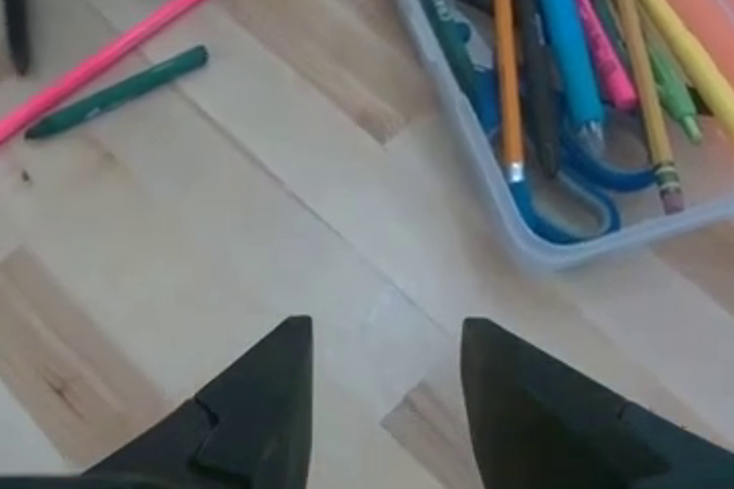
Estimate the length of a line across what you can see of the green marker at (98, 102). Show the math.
True span ≈ 8.7 cm
Edge pixels: (28, 135), (207, 54)
Apparent span = √((207 − 28)² + (135 − 54)²) = 196 px
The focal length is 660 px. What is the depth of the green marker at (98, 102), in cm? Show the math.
Depth = focal length × true span ÷ apparent span = 660 × 8.7 ÷ 196 = 29.3 cm
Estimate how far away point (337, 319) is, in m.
0.260
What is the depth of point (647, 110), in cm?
26.8
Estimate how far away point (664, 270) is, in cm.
27.1
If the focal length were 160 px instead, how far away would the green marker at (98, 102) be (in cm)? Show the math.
Depth = focal length × true span ÷ apparent span = 160 × 8.7 ÷ 196 = 7.1 cm
